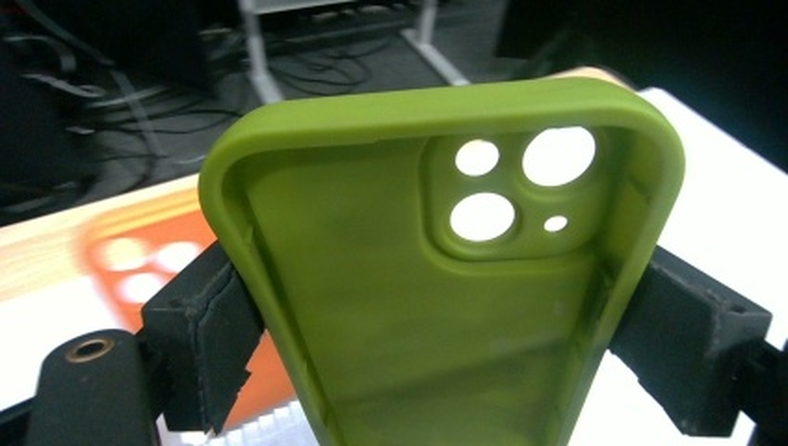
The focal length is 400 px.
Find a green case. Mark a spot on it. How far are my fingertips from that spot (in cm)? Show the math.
Where the fingertips would meet: at (428, 250), depth ≈ 11.4 cm
Green case: at (441, 329), depth ≈ 9.2 cm
Forward = object depth − fingertip depth = 9.2 − 11.4 = -2.2 cm
Right of the fingertips ≈ 0.1 cm
Down from the fingertips ≈ 1.7 cm
Distance = √(forward² + right² + down²) = √((-2.2)² + 0.1² + 1.7²) = 2.8 cm
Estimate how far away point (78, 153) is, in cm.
108.5
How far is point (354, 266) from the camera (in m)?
0.082
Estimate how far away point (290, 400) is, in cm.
26.5
